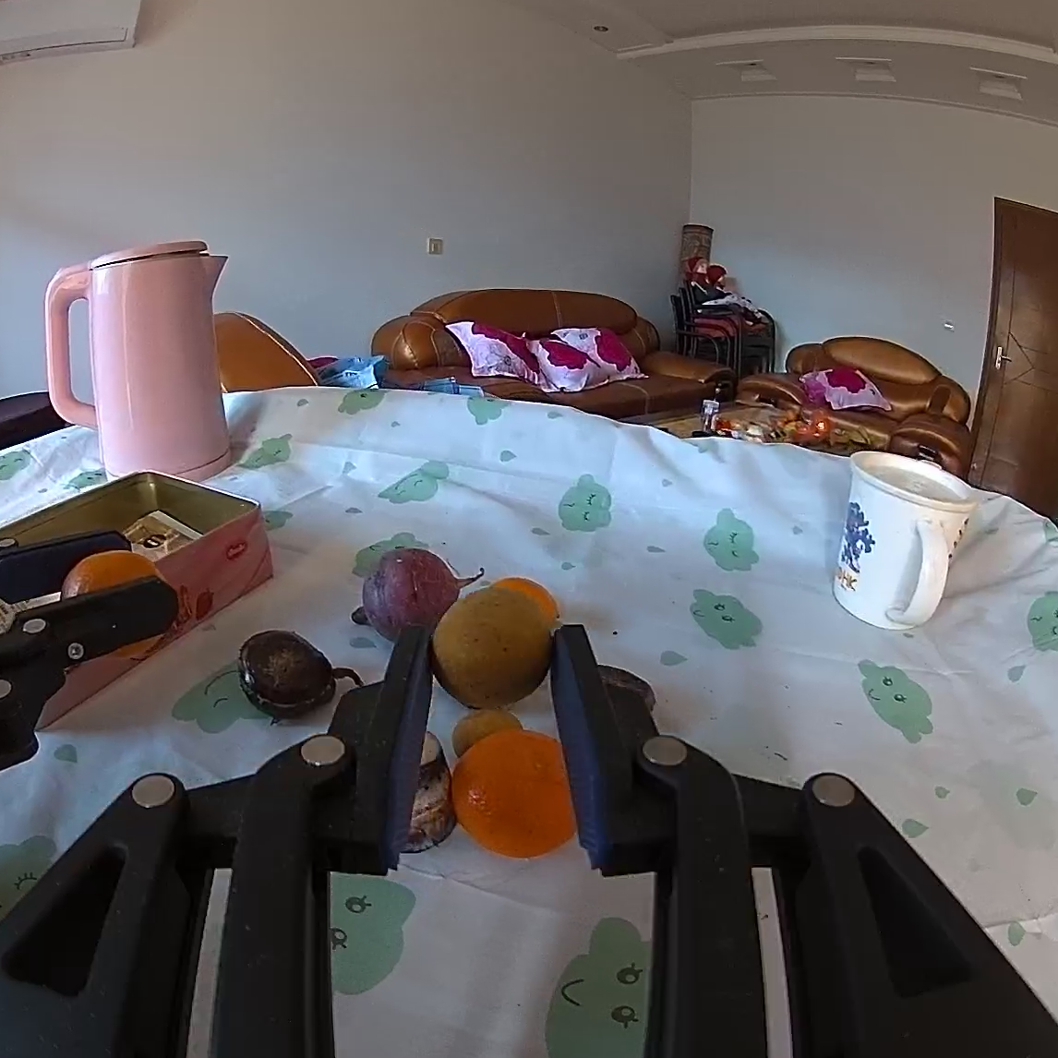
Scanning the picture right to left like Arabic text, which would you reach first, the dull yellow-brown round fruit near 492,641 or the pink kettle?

the dull yellow-brown round fruit

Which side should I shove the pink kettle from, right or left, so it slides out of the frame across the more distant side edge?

left

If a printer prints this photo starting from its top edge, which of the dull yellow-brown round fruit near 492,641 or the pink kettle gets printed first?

the pink kettle

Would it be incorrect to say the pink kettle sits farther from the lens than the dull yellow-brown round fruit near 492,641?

no

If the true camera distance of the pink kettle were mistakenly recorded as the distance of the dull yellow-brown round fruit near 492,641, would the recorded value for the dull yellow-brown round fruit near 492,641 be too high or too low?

too high

